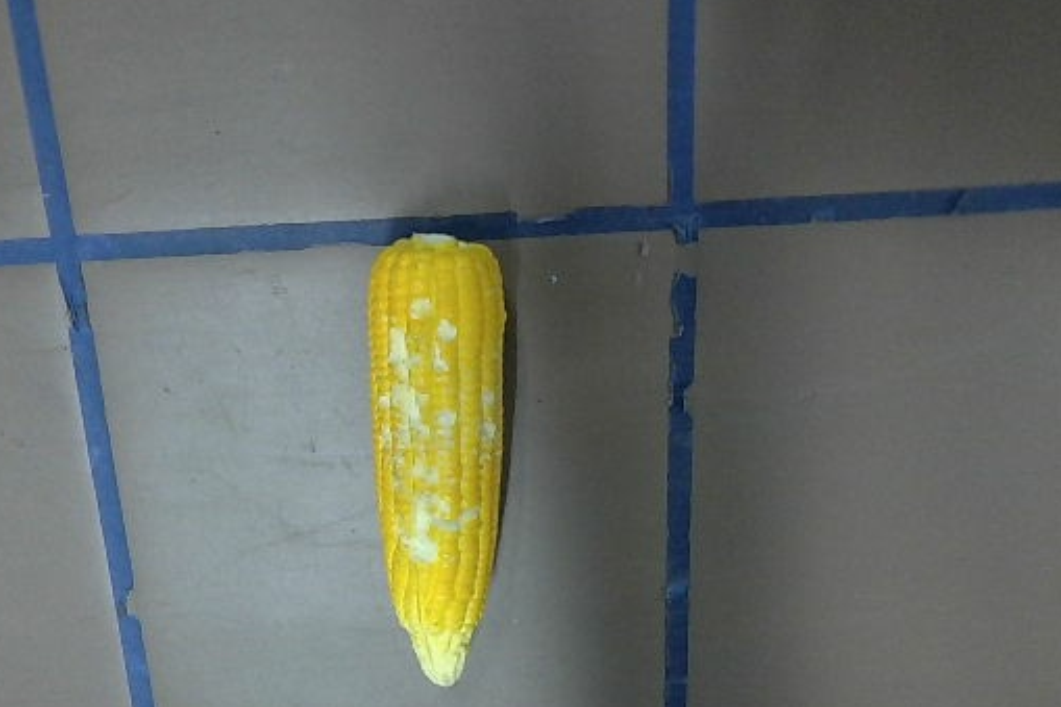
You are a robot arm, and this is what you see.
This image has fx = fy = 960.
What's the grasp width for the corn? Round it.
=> Best guess: 5 centimeters.
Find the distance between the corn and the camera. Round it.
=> That's 36 centimeters.
